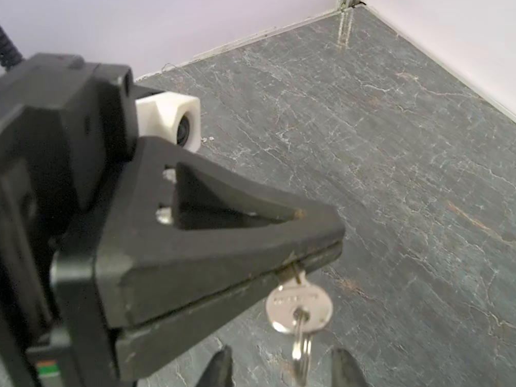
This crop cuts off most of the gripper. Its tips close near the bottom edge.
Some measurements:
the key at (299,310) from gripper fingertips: 2 cm.
